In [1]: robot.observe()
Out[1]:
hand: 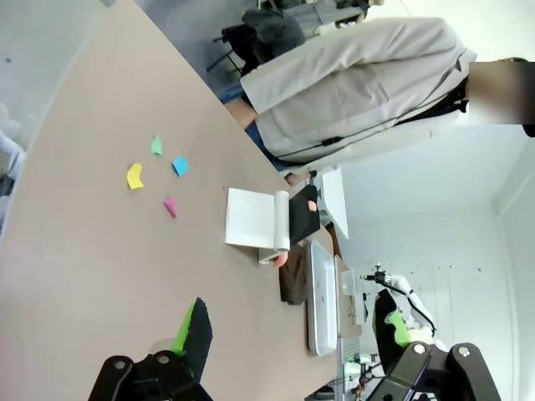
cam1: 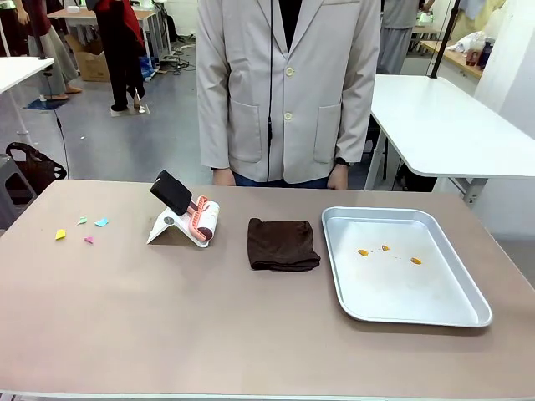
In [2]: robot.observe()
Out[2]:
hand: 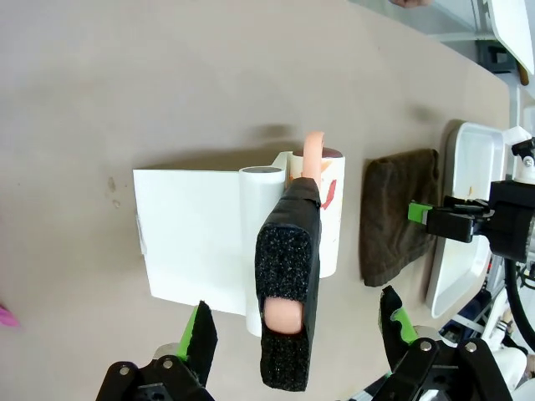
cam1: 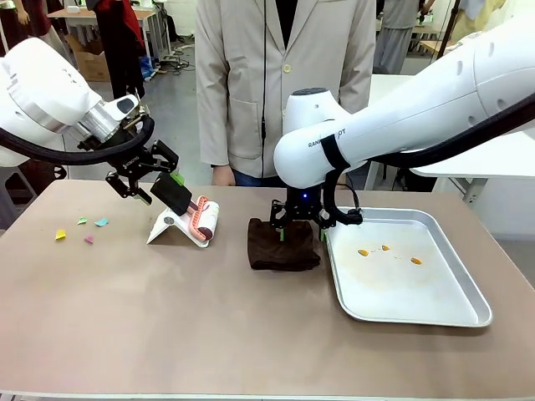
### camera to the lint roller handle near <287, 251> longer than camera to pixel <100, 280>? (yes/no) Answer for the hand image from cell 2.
No.

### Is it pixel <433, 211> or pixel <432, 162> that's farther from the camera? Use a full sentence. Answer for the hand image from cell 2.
Between pixel <433, 211> and pixel <432, 162>, the object deeper in the scene is pixel <432, 162>.

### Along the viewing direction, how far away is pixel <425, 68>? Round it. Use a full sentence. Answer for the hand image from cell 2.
The depth of pixel <425, 68> is 36 cm.

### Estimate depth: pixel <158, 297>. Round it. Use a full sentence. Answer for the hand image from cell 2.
Pixel <158, 297> is at a depth of 23 cm.

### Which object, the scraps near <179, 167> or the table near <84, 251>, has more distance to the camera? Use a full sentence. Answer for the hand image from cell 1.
Comparing how far the scraps near <179, 167> and the table near <84, 251> are from the camera, the farther is the scraps.

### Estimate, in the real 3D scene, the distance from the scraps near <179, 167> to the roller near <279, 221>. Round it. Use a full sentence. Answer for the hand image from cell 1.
The distance from the scraps near <179, 167> to the roller near <279, 221> is 20 cm.

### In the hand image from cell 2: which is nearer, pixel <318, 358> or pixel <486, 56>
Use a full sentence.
Pixel <318, 358> and pixel <486, 56> differ in depth, and the closer of them is pixel <318, 358>.

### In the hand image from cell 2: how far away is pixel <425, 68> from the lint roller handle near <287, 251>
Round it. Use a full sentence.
The estimated distance from pixel <425, 68> to the lint roller handle near <287, 251> is 39 cm.

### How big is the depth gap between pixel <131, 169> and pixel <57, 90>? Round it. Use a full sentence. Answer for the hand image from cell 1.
Depth-wise, pixel <131, 169> exceeds pixel <57, 90> by 9 cm.

